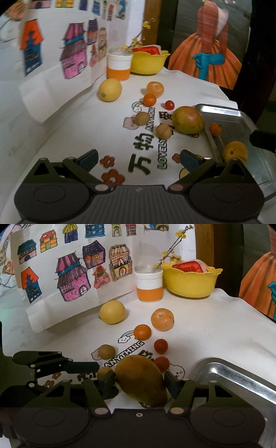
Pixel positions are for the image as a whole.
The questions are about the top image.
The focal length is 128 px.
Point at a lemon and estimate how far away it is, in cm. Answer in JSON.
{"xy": [109, 89], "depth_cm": 27.9}
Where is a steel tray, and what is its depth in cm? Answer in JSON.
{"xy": [229, 114], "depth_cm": 31.9}
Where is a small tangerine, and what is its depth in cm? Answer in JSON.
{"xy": [215, 129], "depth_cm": 23.3}
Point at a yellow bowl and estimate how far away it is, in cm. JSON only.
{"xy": [148, 63], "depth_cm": 43.5}
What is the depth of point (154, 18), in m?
0.48
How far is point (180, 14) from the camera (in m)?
0.59
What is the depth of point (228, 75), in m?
0.78
